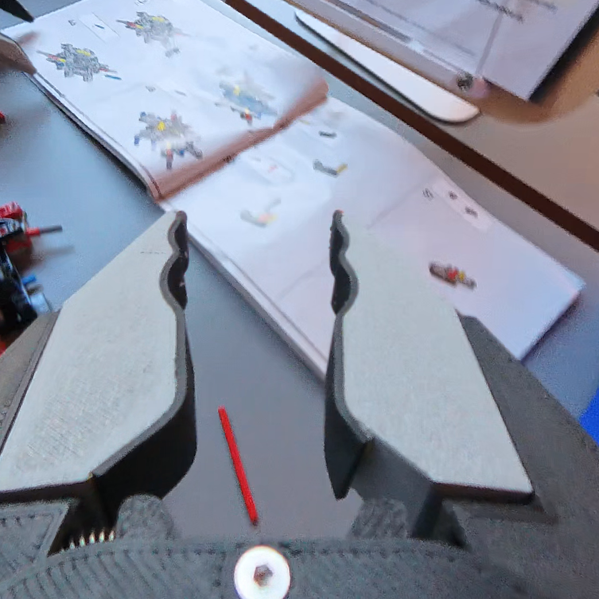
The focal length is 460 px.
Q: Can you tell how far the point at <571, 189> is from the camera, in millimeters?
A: around 406 mm
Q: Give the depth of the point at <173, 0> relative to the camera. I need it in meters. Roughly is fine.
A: around 0.44 m
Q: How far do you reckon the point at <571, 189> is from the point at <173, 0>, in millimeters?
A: around 421 mm
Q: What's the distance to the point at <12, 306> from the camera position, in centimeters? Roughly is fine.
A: around 28 cm
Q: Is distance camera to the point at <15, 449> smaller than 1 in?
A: no
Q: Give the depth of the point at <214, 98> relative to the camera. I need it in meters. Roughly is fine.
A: around 0.38 m
